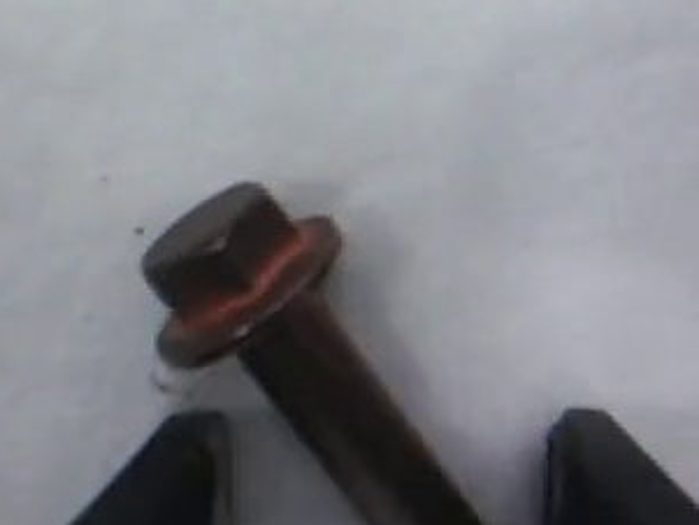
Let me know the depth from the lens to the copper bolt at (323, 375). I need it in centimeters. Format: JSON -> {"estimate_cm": 10.9}
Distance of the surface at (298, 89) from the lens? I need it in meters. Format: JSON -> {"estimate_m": 0.115}
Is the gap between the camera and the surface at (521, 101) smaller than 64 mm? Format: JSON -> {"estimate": false}
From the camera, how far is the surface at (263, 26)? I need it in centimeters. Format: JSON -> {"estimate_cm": 11.3}
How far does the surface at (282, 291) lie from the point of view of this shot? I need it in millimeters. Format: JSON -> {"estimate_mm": 104}
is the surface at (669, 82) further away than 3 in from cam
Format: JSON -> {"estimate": true}
